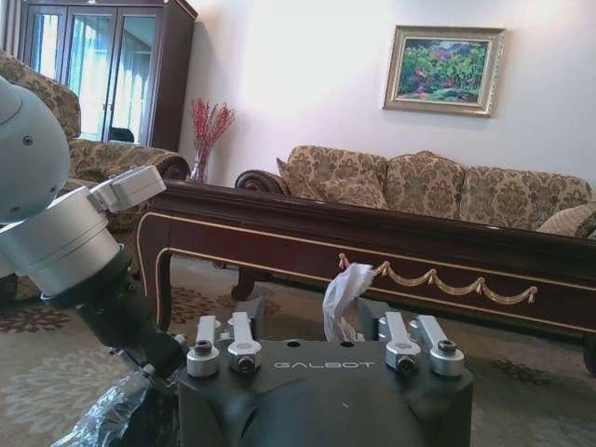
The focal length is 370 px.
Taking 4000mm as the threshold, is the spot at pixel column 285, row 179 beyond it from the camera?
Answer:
no
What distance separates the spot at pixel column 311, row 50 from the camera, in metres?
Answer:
It's about 3.044m away.
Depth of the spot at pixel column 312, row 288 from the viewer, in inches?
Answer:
Roughly 83.7in.
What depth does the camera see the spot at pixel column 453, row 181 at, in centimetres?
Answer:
About 252.7cm.
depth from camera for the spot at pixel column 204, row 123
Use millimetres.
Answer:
3088mm from the camera.
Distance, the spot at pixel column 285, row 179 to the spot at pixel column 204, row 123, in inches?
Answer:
About 46.9in.
